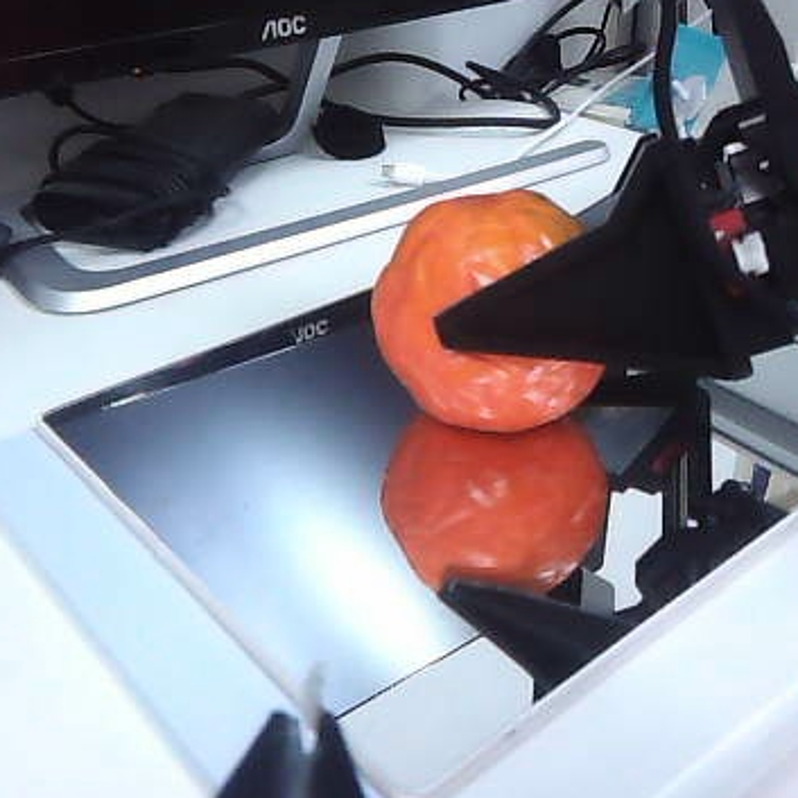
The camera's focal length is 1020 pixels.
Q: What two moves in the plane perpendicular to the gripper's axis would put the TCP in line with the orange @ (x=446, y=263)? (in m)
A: Move 0.02 meters to the right and 0.05 meters down.
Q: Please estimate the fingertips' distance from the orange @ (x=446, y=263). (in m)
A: It measures 0.22 meters.
